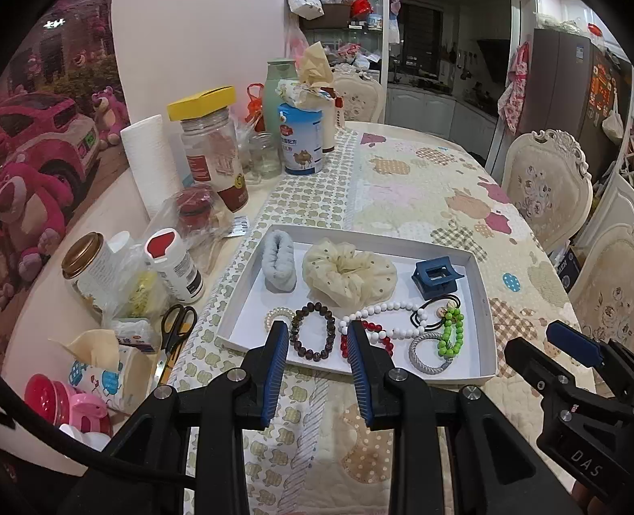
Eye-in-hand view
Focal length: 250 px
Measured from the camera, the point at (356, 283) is 30.7 centimeters away.
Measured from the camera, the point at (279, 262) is 32.5 centimeters away.
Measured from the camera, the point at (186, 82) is 40.9 centimeters away.
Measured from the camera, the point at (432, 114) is 262.3 centimeters away.
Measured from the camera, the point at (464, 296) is 32.3 centimeters away.
